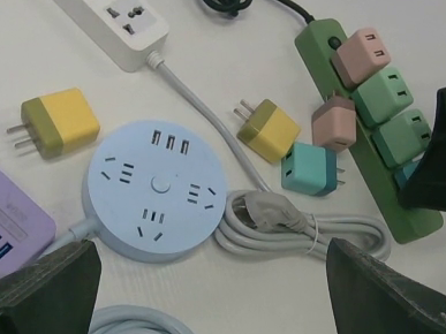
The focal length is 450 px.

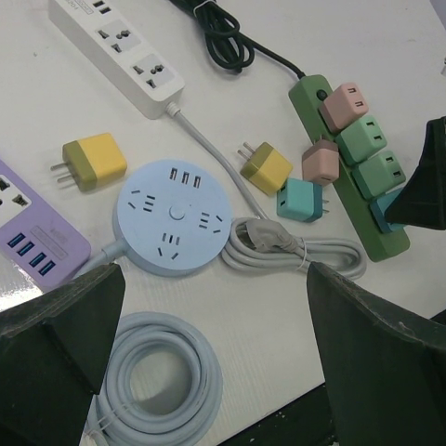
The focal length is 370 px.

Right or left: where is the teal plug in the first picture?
right

